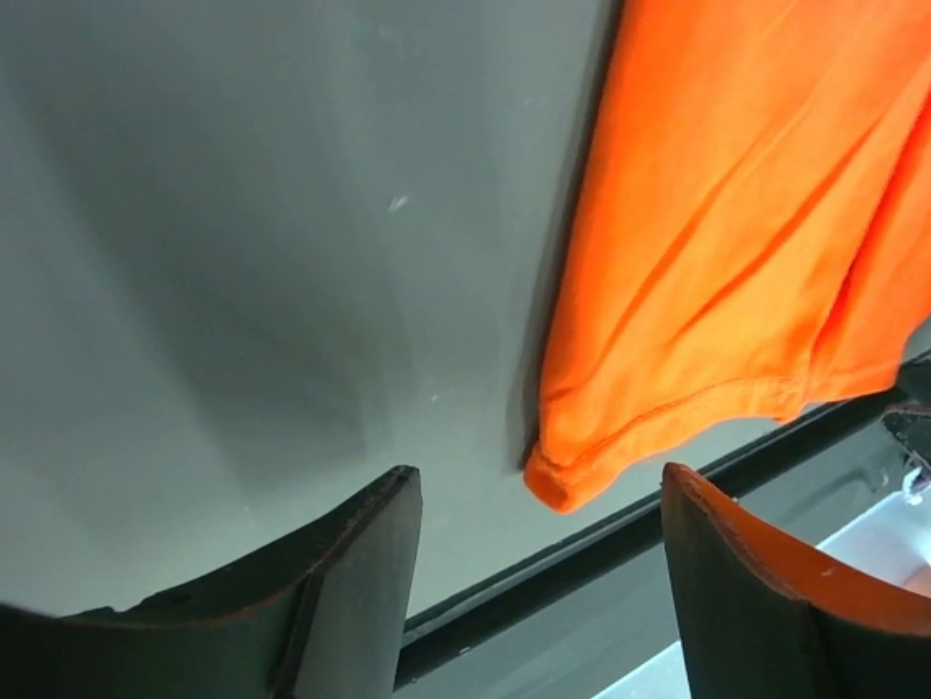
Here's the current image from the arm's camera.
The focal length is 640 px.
- The distance from the gripper fingertips to the orange cloth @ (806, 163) is what?
a) 4.9 centimetres
b) 7.5 centimetres
c) 11.4 centimetres
- c)
